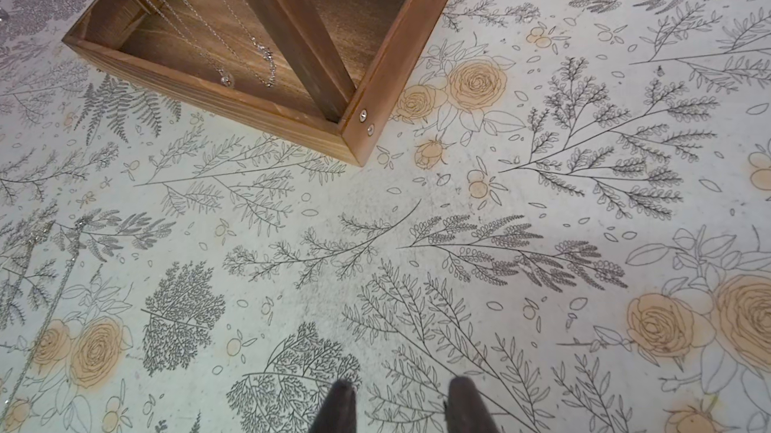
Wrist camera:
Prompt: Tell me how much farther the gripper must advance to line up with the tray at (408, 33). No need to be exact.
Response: 21 centimetres

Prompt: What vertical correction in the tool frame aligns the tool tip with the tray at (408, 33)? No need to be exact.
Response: Up: 5 centimetres

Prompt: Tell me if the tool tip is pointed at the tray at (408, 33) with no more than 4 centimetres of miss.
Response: No

